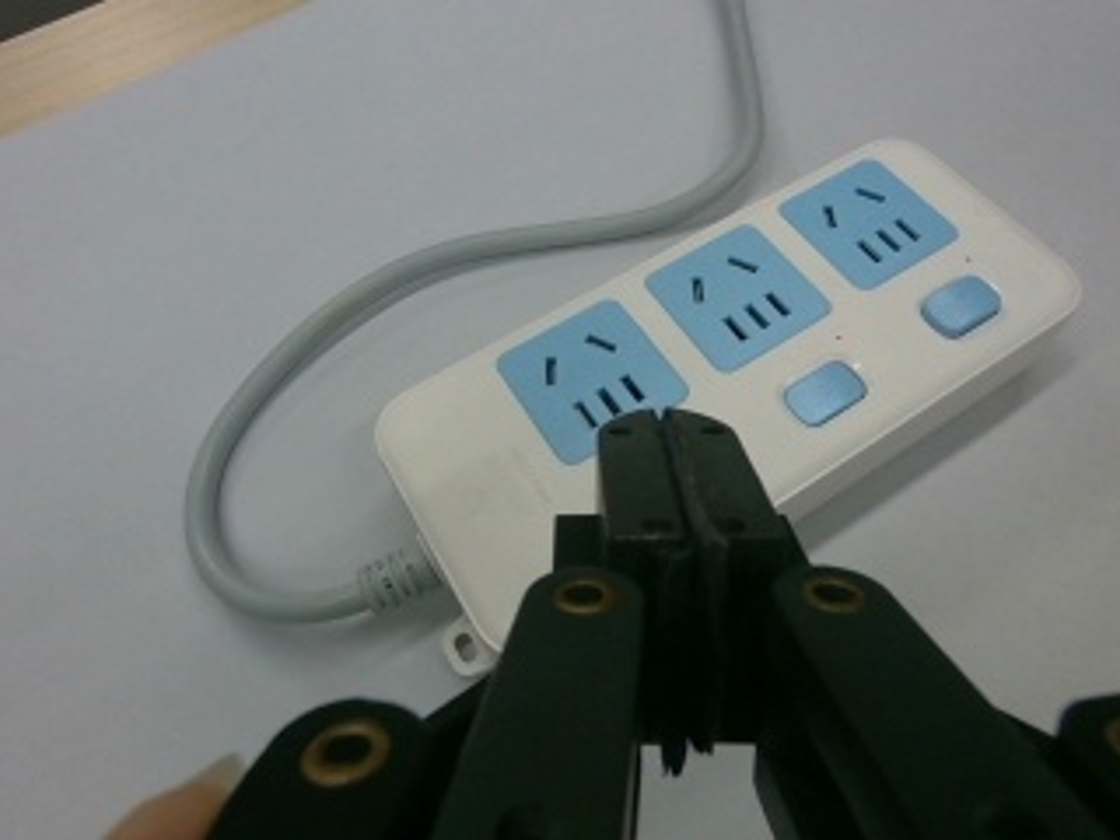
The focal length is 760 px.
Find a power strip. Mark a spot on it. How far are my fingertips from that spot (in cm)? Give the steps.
Where the fingertips would meet: pixel (663, 470), depth ~ 11.4 cm
Power strip: pixel (841, 313), depth ~ 18.3 cm
Ahead = object depth - fingertip depth = 18.3 - 11.4 = 6.9 cm
Right of the fingertips ~ 4.9 cm
Down from the fingertips ~ -3.3 cm
Straight-line distance = sqrt(ahead**2 + right**2 + down**2) = sqrt(6.9**2 + 4.9**2 + (-3.3)**2) = 9.1 cm
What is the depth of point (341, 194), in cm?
25.0
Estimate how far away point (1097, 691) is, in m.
0.17
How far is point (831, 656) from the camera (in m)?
0.06
